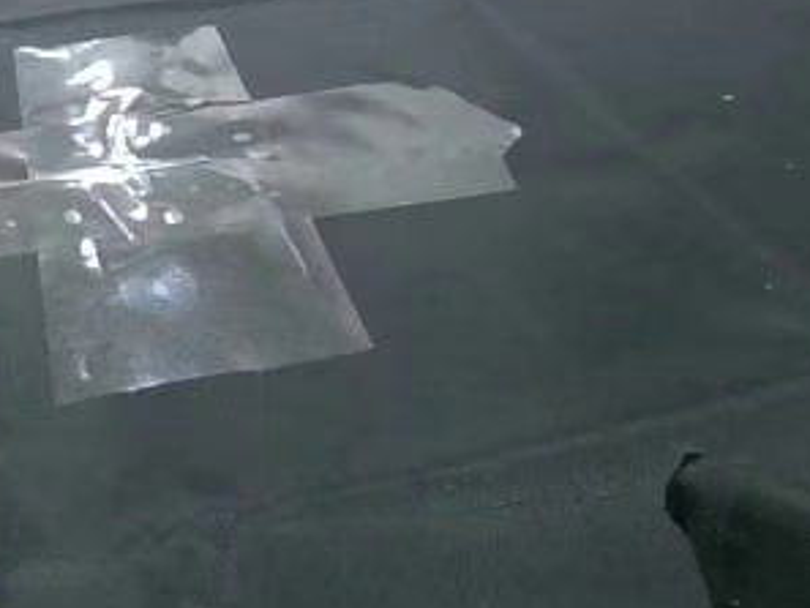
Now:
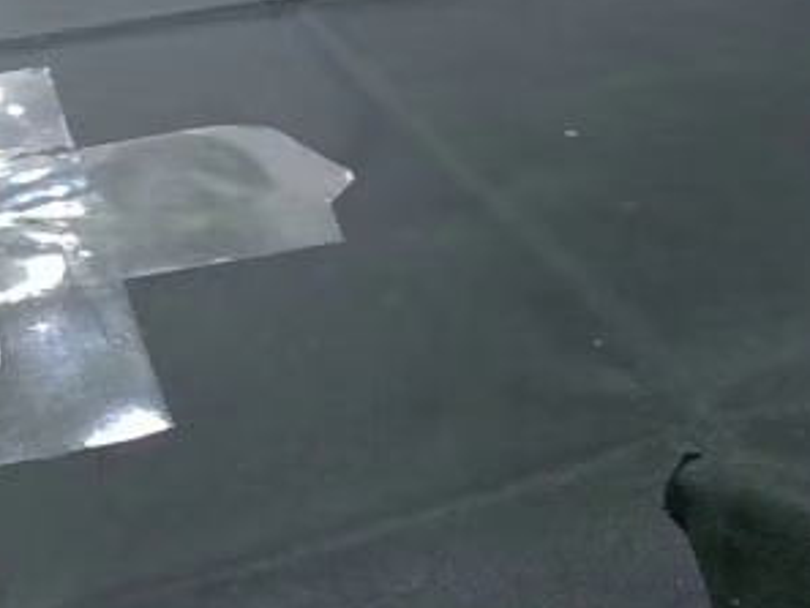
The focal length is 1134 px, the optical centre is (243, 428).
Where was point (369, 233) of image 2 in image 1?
[540, 182]
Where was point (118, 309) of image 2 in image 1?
[310, 244]
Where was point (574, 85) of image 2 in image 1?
[727, 53]
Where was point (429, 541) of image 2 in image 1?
[622, 453]
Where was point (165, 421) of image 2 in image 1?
[364, 341]
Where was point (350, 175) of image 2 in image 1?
[518, 130]
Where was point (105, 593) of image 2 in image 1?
[326, 486]
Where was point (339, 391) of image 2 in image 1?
[525, 321]
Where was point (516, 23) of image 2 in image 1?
out of view
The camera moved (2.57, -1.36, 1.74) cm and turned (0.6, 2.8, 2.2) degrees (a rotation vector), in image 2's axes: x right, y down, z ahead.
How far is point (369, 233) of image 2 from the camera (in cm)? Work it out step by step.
Same point in image 1: (540, 182)
Lens distortion: small
Corrected for the turn = (540, 182) rotated by (-0.6, -2.8, -2.2) degrees = (472, 187)
Disparity in x = 472 - 369 = 103 px
Pixels from centre = 472 - 243 = 229 px
Depth = (focal length × move right - pixels from centre × move ahead) / disparity = (1134 × 2.57 - 229 × 1.74) / 103 = (2914.38 - 398.46) / 103 = 2515.92 / 103 = 24.4 cm
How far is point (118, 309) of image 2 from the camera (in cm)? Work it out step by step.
Same point in image 1: (310, 244)
Lens distortion: small
Corrected for the turn = (310, 244) rotated by (-0.6, -2.8, -2.2) degrees = (248, 255)
Disparity in x = 248 - 118 = 130 px
Pixels from centre = 248 - 243 = 5 px
Depth = (focal length × move right - pixels from centre × move ahead) / disparity = (1134 × 2.57 - 5 × 1.74) / 130 = (2914.38 - 8.7) / 130 = 2905.68 / 130 = 22.4 cm
